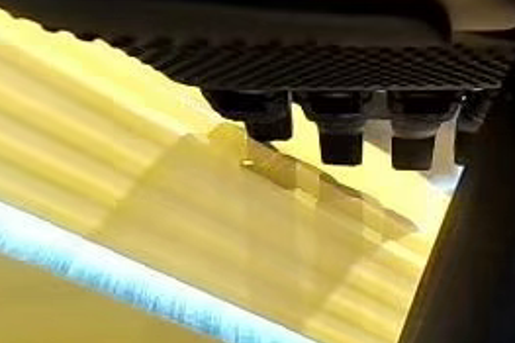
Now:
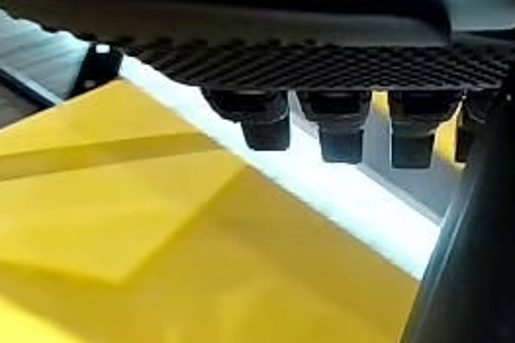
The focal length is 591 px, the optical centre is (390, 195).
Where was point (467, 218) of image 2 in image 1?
on the gripper
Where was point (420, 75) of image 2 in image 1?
on the gripper
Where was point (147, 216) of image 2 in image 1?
out of view
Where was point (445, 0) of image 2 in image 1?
on the gripper
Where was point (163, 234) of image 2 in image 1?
out of view
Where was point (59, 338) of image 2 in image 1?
out of view
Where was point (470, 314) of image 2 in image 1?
on the gripper
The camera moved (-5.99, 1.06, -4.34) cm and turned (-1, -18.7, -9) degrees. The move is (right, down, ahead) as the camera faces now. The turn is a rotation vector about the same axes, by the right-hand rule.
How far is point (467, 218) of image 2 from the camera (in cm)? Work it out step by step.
Match in image 1: it moves with the camera, so can't triangulate
Depth by eye: about 6.8 cm
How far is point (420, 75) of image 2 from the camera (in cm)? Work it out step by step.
Match in image 1: it moves with the camera, so can't triangulate
Depth by eye: about 8.7 cm
